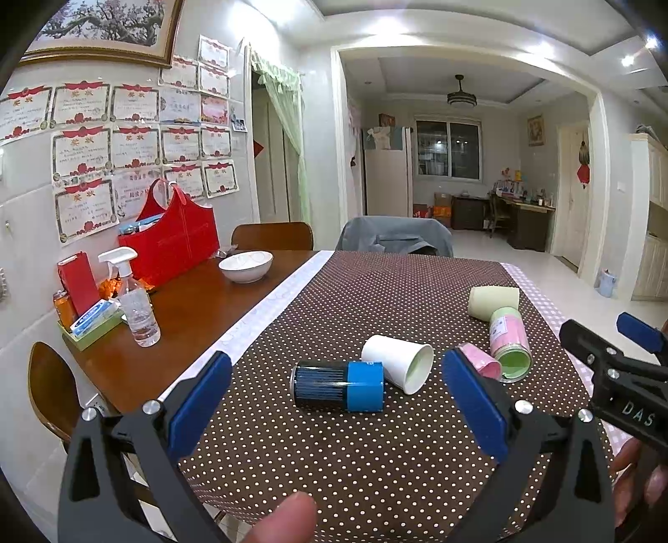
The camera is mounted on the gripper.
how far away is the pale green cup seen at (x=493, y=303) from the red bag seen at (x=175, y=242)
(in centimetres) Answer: ~98.5 cm
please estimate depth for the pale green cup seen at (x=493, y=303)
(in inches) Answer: ~16.8 in
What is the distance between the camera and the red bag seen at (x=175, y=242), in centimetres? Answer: ~80.6 cm
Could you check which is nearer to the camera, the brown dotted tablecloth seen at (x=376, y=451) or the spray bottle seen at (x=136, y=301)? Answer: The brown dotted tablecloth
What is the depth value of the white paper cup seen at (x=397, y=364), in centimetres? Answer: ~31.2 cm
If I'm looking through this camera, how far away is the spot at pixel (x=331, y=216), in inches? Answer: ~99.9 in
